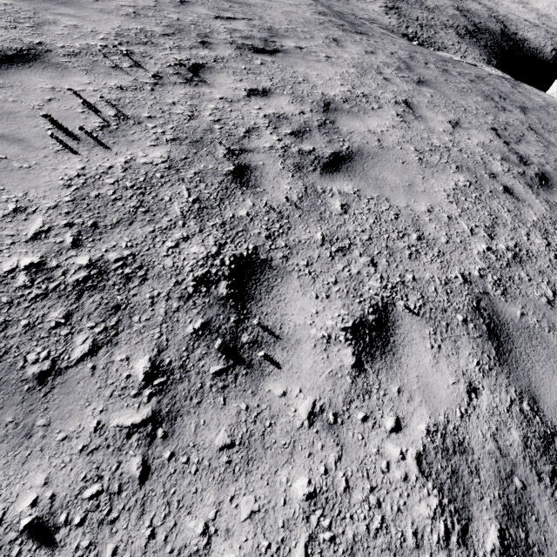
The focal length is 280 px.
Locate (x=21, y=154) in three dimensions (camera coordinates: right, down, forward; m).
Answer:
(-2.13, -1.03, 2.30)

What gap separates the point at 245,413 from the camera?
5.06ft

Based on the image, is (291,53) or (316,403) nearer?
(316,403)

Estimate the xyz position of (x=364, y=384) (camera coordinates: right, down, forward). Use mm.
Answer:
(553, 682, 1797)

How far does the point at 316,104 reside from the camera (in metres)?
4.59

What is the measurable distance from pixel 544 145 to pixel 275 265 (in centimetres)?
800

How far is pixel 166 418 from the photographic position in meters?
1.45

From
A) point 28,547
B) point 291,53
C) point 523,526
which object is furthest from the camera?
point 291,53

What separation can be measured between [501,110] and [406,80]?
9.75 feet

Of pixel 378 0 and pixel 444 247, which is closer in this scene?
pixel 444 247

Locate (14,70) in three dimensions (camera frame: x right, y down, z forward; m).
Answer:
(-2.92, -2.31, 3.08)

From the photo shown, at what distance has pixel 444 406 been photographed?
1.83m

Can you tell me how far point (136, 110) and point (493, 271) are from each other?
4.23 metres

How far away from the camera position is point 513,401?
1.96 m

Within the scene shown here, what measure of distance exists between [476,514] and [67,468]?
2060 millimetres

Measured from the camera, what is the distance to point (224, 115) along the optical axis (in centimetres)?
358

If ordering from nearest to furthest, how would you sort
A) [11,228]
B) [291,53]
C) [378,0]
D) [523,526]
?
[523,526] → [11,228] → [291,53] → [378,0]

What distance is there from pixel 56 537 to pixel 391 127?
5.75m

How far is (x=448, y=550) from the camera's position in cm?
137

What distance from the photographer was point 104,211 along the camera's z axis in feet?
7.08

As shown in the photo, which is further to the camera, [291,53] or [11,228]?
[291,53]

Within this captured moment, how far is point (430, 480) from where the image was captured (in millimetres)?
1540

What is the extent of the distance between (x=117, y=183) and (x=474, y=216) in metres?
3.99
